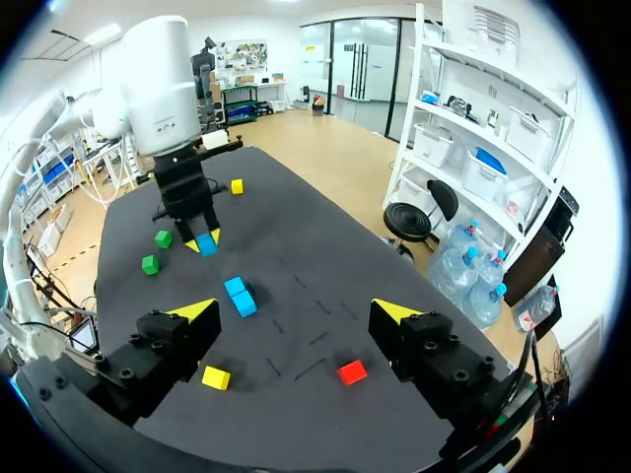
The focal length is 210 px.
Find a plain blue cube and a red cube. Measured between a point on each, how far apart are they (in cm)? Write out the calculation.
Plain blue cube: pixel (244, 303), depth ≈ 31.9 cm
Red cube: pixel (353, 371), depth ≈ 23.8 cm
Difference across the image ≈ 18.6 cm
Depth difference = 31.9 − 23.8 = 8.1 cm
Distance = √(difference across the image² + depth difference²) = √(18.6² + 8.1²) = 20.3 cm
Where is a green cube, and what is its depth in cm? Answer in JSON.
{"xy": [150, 261], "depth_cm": 36.2}
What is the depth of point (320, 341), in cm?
30.3
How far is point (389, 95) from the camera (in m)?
2.545
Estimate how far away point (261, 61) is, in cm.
303.7
